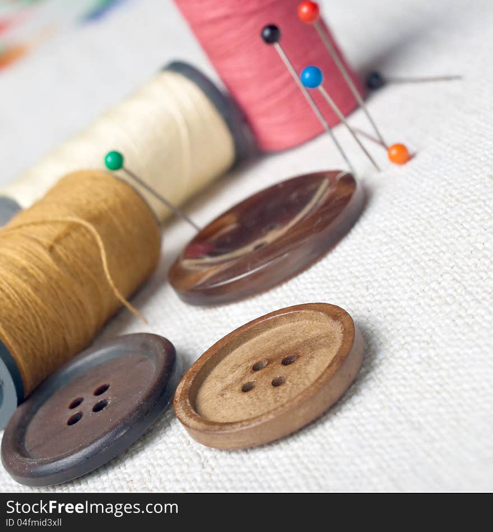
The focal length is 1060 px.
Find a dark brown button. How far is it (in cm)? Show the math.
Location: (268, 238)
Endpoints: (175, 289), (360, 188)
Apparent span = √((360 - 175)² + (289 - 188)²) = 211 px
True span ≈ 3.1 cm
Depth = focal length × true span / apparent span = 1060 × 3.1 / 211 = 15.6 cm
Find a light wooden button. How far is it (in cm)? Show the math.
Location: (270, 377)
Endpoints: (182, 424), (357, 330)
Apparent span = √((357 - 182)² + (424 - 330)²) = 199 px
True span ≈ 2.4 cm
Depth = focal length × true span / apparent span = 1060 × 2.4 / 199 = 12.8 cm
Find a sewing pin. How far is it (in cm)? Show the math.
Location: (274, 40)
Endpoints: (265, 26), (356, 174)
Apparent span = √((356 - 265)² + (174 - 26)²) = 174 px
True span ≈ 2.5 cm
Depth = focal length × true span / apparent span = 1060 × 2.5 / 174 = 15.2 cm
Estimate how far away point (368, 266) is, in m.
0.14
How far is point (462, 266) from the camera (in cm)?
13.5
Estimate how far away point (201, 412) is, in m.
0.13
